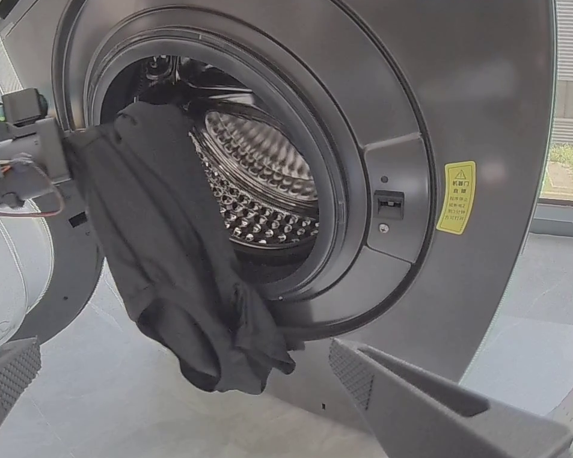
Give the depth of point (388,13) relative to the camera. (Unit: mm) 150 mm.
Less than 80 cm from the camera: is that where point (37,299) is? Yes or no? Yes.
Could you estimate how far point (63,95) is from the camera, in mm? 298 mm.
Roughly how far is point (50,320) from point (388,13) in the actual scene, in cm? 57.3 cm.
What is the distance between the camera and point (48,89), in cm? 30.0 cm.
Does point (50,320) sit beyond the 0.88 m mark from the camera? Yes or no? No.
